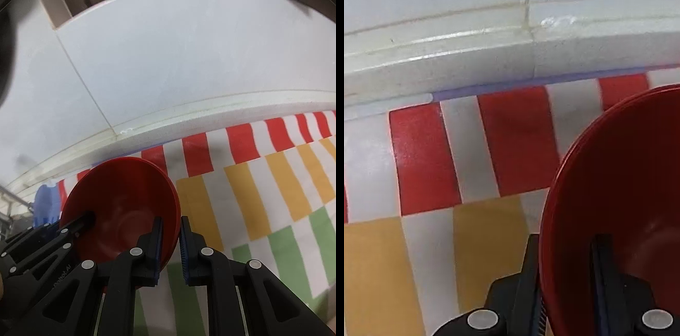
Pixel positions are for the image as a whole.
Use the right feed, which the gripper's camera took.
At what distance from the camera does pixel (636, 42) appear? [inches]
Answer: Somewhere near 8.7 in.
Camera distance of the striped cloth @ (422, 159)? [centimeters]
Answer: About 21.0 cm from the camera.
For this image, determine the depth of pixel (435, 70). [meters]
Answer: That's 0.217 m.
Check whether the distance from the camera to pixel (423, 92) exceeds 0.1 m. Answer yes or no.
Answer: yes
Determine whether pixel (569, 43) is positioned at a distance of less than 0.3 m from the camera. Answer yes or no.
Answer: yes
